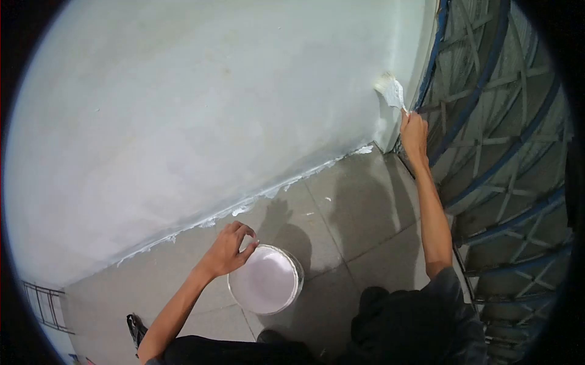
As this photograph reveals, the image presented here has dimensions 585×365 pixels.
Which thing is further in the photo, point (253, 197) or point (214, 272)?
point (253, 197)

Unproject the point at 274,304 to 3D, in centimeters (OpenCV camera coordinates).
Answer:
(-5.4, 34.2, 46.0)

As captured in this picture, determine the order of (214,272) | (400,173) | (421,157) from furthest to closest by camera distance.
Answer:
(400,173), (421,157), (214,272)

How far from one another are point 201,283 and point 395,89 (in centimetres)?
61.2

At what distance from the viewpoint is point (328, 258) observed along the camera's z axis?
0.582 metres

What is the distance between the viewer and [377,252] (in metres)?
0.557

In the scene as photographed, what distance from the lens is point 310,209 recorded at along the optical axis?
658mm

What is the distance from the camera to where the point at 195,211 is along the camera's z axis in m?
0.622

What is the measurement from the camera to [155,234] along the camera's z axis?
658 millimetres

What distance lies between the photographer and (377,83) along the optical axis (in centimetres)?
44.6

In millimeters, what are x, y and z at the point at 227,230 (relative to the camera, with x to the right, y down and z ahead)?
(-131, 91, 354)

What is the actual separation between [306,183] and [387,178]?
12.45 inches

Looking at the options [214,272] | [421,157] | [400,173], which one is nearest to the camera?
[214,272]

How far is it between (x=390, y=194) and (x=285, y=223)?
1.322 feet

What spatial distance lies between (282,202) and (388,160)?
1.510ft

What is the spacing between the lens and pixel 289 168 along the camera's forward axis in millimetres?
667

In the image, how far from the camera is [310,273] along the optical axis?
1.893ft

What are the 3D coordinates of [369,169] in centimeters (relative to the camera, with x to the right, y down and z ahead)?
(29.5, -6.4, 68.3)

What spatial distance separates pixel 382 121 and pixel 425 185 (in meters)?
0.379

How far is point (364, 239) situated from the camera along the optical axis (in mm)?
586

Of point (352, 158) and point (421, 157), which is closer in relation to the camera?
point (421, 157)

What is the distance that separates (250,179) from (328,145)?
0.966ft

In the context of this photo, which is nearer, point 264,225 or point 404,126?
point 404,126
